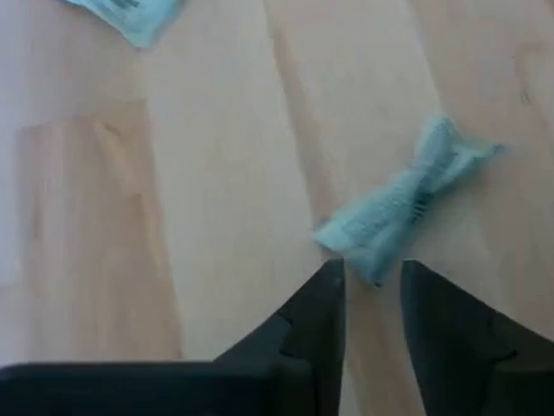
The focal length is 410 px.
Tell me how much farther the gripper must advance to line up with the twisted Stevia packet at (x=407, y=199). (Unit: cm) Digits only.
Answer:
1.4
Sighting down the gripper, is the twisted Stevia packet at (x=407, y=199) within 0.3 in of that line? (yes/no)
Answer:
No.
